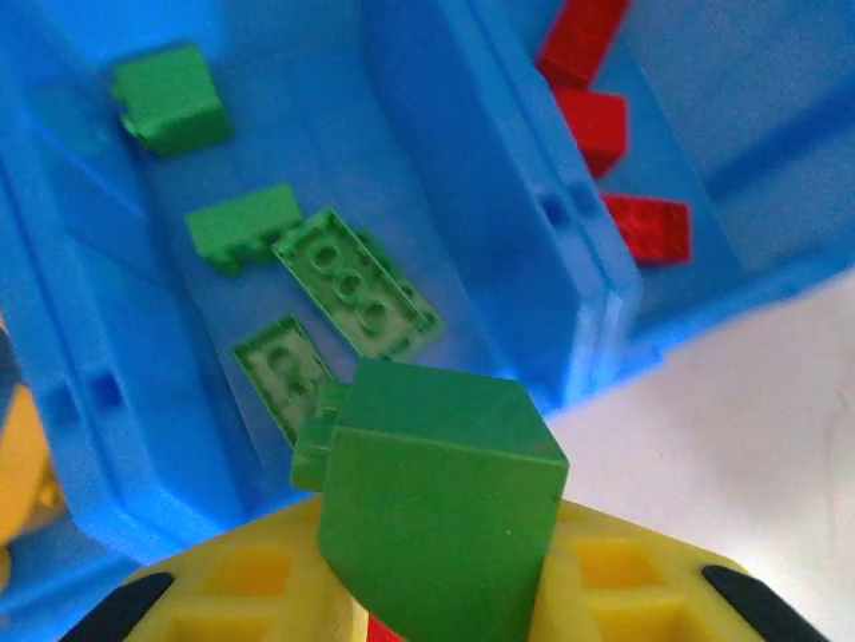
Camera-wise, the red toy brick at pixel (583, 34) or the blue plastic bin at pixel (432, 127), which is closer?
The blue plastic bin
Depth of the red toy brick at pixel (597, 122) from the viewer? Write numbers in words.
Twenty-six centimetres
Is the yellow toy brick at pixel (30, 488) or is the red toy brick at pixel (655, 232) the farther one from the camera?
The red toy brick
